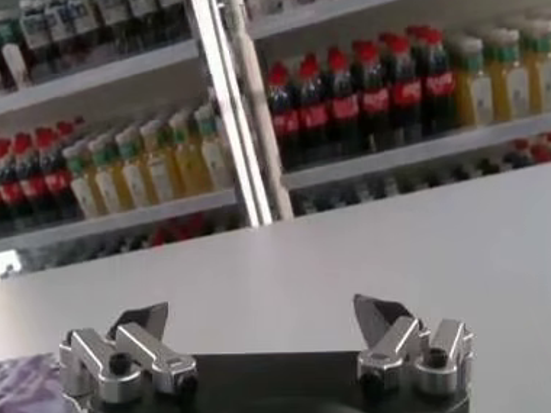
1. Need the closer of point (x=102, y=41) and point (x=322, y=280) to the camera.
point (x=322, y=280)
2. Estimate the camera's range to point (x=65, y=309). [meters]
0.543
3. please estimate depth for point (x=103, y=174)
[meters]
1.185
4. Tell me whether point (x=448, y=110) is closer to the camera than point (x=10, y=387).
No.
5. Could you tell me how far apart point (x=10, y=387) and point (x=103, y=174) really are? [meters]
0.869
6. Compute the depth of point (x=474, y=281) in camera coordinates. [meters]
0.405
